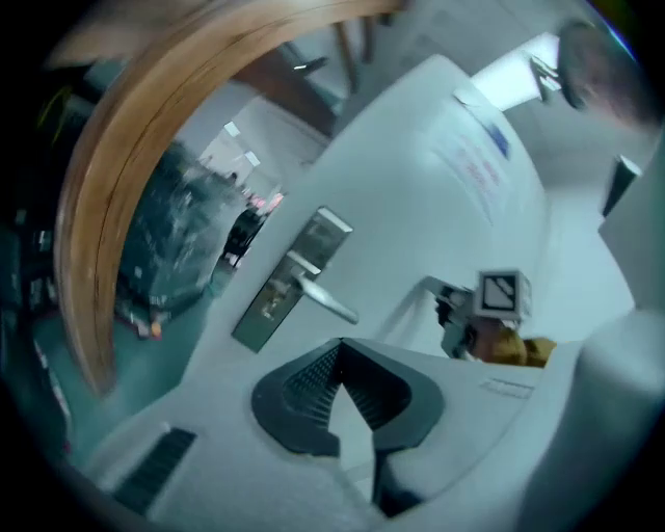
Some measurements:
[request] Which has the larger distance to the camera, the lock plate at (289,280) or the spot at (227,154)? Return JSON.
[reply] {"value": "spot at (227,154)"}
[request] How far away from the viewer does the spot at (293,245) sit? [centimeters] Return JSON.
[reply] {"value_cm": 26.1}
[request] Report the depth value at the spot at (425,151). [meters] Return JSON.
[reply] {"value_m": 0.282}
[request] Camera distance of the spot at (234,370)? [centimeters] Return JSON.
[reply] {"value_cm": 27.6}
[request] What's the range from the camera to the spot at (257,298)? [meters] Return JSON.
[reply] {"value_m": 0.261}
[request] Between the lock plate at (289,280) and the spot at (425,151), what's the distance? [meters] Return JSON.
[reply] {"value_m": 0.405}
